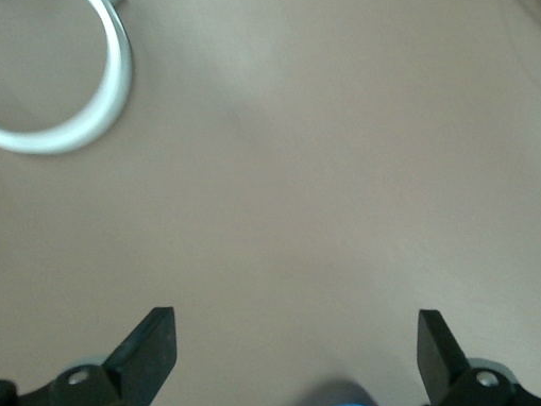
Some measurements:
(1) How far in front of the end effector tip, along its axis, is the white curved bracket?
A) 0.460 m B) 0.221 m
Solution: B
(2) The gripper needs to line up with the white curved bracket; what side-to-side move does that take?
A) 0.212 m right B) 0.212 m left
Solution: B
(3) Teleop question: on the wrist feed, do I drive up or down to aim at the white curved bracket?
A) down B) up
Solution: B
